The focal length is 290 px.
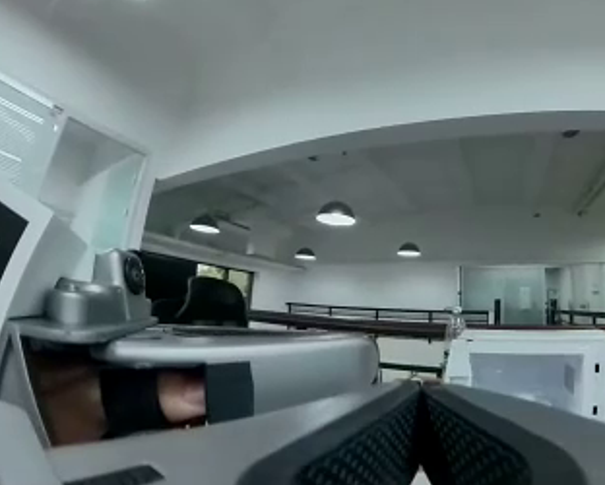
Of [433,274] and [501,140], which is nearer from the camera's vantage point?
[501,140]

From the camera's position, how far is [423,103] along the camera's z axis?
159.4 cm

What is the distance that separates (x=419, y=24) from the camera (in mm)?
1737

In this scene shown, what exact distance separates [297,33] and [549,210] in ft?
17.969

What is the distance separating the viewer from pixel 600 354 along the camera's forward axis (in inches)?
15.50

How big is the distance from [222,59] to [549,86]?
3.194 metres

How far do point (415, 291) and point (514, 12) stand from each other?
17.036 ft

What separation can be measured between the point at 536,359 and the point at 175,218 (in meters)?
6.298

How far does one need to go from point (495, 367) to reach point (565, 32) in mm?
2068

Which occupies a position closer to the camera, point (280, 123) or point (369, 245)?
point (280, 123)

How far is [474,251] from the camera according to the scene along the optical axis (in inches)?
203.37

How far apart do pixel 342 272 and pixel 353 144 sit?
4983mm

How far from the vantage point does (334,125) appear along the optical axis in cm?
197.1

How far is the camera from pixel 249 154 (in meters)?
2.441

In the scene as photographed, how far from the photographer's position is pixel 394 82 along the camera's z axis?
5.778 ft

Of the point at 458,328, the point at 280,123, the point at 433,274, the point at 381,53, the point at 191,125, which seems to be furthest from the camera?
the point at 433,274

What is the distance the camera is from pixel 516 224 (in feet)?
15.593

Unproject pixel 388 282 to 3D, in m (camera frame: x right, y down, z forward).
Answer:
(1.786, 0.859, 6.053)

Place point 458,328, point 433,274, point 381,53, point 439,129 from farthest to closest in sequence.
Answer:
point 433,274 > point 381,53 > point 439,129 > point 458,328

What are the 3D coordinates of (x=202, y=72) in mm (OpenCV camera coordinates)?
(-1224, -1843, 3233)

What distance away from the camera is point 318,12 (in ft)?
7.649

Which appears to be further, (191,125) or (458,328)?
(191,125)

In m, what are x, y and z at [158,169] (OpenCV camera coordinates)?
(-1.581, -0.754, 3.275)
